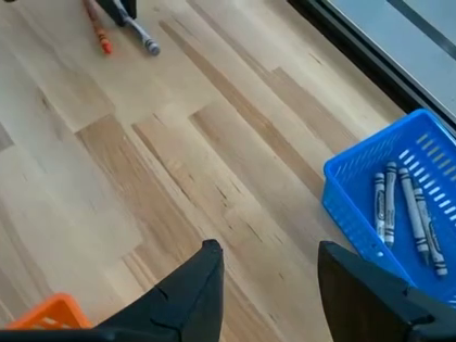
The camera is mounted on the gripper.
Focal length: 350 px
What's the straight-line gap from fingertip to the grey crayon at [380, 200], in cm? Format: JSON
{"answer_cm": 23}
From where this photo was taken, how far away is the grey-blue crayon at [406, 184], in cm? Format: JSON
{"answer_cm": 31}
Would the gripper have to move left or right to meet the grey-blue crayon at [406, 184]? Format: JSON
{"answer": "right"}
